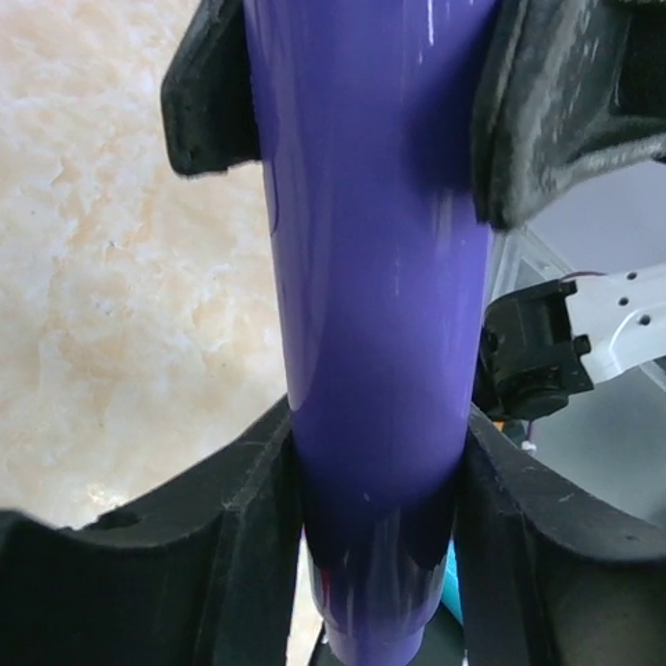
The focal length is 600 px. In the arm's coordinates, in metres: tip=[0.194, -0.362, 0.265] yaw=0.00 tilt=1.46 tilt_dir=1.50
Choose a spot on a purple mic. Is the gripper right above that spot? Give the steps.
Purple mic: pixel (373, 276)
Spot straight below the gripper: (107, 573)
Offset right in the picture ≈ -0.042 m (measured in the arm's xy plane; from this camera angle, the point appears right of the landing spot)
Offset up in the picture ≈ -0.016 m (measured in the arm's xy plane; from this camera angle, the point appears above the landing spot)
Picture right, in the arm's axes = (cos(yaw), sin(yaw)) = (cos(0.00), sin(0.00)) = (1.000, 0.000)
Picture up, in the arm's axes = (-sin(yaw), cos(yaw)) = (0.000, 1.000)
Move = offset right × picture right + offset up × picture up = -0.042 × (1.000, 0.000) + (-0.016) × (0.000, 1.000) = (-0.042, -0.016) m
New position = tip + move = (0.194, -0.362) + (-0.042, -0.016) = (0.152, -0.378) m
Distance to move = √((-0.042)² + (-0.016)²) = 0.045 m
Lined up (within 0.02 m)? 0.045 ≥ 0.02, so no
